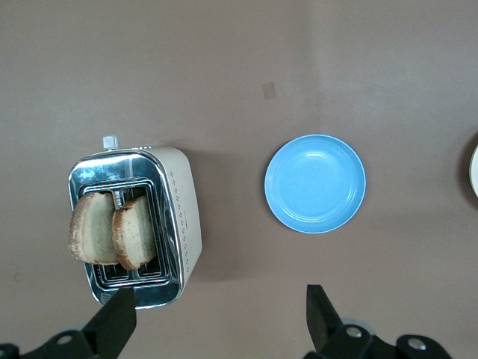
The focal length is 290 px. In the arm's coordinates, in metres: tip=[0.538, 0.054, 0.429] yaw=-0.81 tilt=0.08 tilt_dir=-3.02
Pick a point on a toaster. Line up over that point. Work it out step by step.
Toaster: pixel (154, 172)
Spot straight below the gripper: (247, 179)
Offset right in the image ≈ -0.127 m
Offset up in the image ≈ 0.039 m
Image right, in the arm's axes = (cos(yaw), sin(yaw)) = (cos(-0.81), sin(-0.81)) = (0.689, -0.724)
Image up, in the arm's axes = (-sin(yaw), cos(yaw)) = (0.724, 0.689)
Move = offset right × image right + offset up × image up = -0.127 × (0.689, -0.724) + 0.039 × (0.724, 0.689) = (-0.059, 0.119) m
New position = tip + move = (0.538, 0.054) + (-0.059, 0.119) = (0.479, 0.173) m
Distance to move = √((-0.059)² + 0.119²) = 0.133 m
Lined up before moving (within 0.02 m)? 0.133 ≥ 0.02, so no
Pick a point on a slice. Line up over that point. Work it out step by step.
Slice: pixel (92, 246)
Spot straight below the gripper: (247, 179)
Offset right in the image ≈ -0.208 m
Offset up in the image ≈ -0.056 m
Image right, in the arm's axes = (cos(yaw), sin(yaw)) = (cos(-0.81), sin(-0.81)) = (0.689, -0.724)
Image up, in the arm's axes = (-sin(yaw), cos(yaw)) = (0.724, 0.689)
Move = offset right × image right + offset up × image up = -0.208 × (0.689, -0.724) + (-0.056) × (0.724, 0.689) = (-0.184, 0.112) m
New position = tip + move = (0.538, 0.054) + (-0.184, 0.112) = (0.354, 0.166) m
Distance to move = √((-0.184)² + 0.112²) = 0.215 m
Lined up before moving (within 0.02 m)? 0.215 ≥ 0.02, so no
